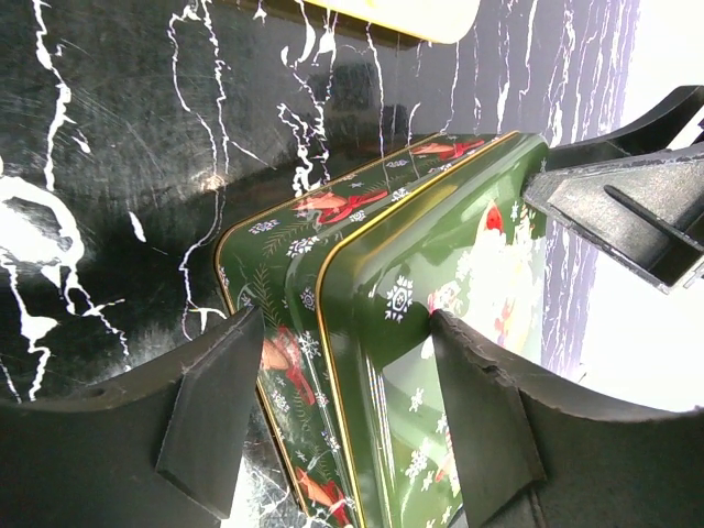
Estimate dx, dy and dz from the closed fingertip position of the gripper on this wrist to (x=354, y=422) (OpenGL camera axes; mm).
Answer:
(2, -30, 12)

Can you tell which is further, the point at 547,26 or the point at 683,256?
the point at 547,26

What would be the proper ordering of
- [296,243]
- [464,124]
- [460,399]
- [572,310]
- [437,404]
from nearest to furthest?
[460,399], [296,243], [437,404], [464,124], [572,310]

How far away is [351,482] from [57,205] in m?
0.130

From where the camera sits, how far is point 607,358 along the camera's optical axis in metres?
0.691

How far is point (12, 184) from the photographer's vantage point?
0.362 feet

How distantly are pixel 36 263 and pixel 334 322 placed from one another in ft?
0.277

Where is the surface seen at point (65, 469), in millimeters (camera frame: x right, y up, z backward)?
(-37, -26, -54)

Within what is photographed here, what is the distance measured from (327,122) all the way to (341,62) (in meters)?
0.027

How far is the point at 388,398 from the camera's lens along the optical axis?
0.450 ft

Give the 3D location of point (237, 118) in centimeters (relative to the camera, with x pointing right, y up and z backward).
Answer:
(-4.2, 5.4, -15.5)

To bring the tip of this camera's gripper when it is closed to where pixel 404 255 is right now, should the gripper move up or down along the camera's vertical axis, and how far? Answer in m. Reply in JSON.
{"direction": "up", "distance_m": 0.023}

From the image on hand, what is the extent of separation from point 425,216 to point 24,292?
0.120 meters

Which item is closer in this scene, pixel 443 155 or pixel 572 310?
pixel 443 155

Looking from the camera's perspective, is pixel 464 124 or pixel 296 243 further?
pixel 464 124

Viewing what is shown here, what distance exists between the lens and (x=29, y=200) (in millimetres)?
114

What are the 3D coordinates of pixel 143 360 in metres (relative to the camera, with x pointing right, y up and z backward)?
(-0.072, -0.032, -0.146)

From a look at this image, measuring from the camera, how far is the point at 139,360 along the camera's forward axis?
0.474 ft

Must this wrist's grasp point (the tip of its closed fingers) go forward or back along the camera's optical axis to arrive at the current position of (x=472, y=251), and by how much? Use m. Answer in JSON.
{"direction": "forward", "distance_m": 0.020}

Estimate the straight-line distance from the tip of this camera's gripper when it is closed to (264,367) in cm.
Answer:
3.9

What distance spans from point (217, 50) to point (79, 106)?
49mm

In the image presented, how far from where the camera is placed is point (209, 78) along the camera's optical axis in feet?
0.473

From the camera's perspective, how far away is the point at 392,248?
0.128 meters

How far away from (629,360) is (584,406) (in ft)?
2.398

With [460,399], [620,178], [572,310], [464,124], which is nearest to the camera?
[460,399]

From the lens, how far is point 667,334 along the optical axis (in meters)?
0.629

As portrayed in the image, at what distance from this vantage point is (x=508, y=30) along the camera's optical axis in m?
0.293
